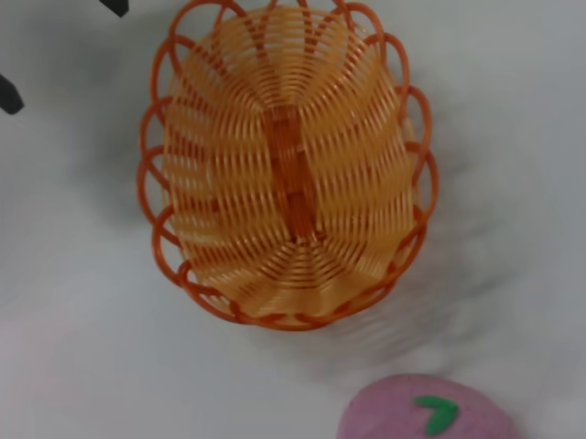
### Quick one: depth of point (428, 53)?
around 29.4 cm

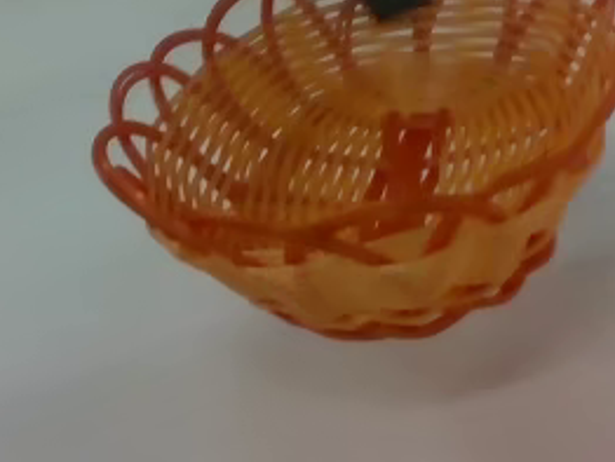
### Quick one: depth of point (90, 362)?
around 40.1 cm

